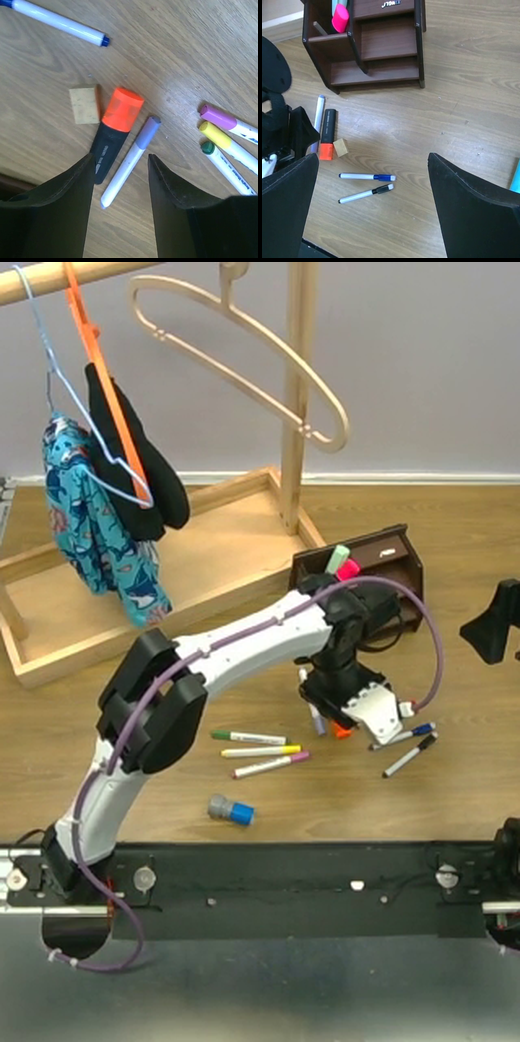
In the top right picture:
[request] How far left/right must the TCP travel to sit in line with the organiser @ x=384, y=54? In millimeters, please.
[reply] Right by 15 millimeters
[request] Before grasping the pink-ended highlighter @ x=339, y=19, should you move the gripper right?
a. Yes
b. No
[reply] b
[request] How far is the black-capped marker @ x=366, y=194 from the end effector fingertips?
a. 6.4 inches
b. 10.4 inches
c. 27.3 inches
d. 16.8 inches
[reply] b
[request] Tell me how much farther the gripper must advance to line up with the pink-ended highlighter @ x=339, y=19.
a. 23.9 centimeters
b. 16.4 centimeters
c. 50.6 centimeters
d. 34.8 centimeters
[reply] a
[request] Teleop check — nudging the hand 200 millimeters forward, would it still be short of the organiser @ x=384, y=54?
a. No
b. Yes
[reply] b
